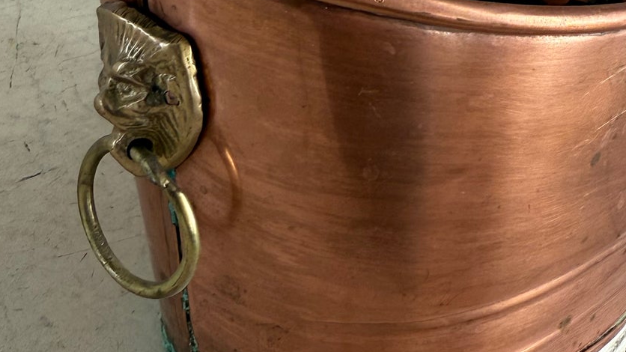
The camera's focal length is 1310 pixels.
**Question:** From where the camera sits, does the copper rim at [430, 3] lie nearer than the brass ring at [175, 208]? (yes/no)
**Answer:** Yes

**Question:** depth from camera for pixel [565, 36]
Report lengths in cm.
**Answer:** 42

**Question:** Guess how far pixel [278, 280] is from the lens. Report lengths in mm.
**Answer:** 457

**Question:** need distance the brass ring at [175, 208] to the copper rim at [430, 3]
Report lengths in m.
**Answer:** 0.13

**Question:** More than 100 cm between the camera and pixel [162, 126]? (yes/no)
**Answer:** No

